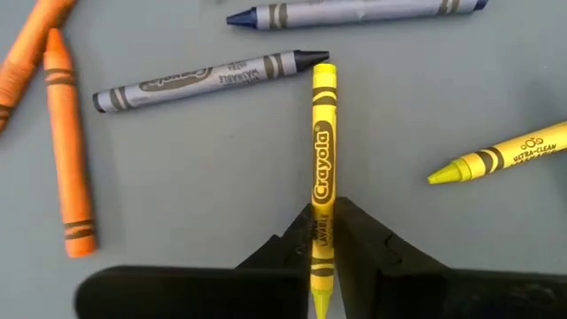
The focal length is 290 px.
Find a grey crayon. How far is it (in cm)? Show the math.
Pixel: (208, 79)
Endpoints: (93, 104), (329, 55)
Apparent size = sqrt((329 - 93)^2 + (104 - 55)^2) = 241 px
True size ≈ 8.8 cm
Distance from the camera = focal length * true size / apparent size = 290 * 8.8 / 241 = 10.6 cm
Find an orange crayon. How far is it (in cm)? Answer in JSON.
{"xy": [68, 145], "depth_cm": 10.5}
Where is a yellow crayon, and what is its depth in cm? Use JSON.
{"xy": [322, 177], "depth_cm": 9.3}
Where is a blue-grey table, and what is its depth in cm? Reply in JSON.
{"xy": [196, 195], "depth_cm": 10.6}
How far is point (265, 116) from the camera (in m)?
0.102
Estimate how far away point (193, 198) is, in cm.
10.6
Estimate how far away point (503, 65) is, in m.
0.094
